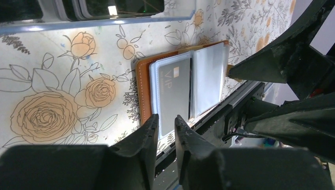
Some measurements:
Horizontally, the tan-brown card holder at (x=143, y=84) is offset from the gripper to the left.
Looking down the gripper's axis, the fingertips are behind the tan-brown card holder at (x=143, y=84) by 3 centimeters.
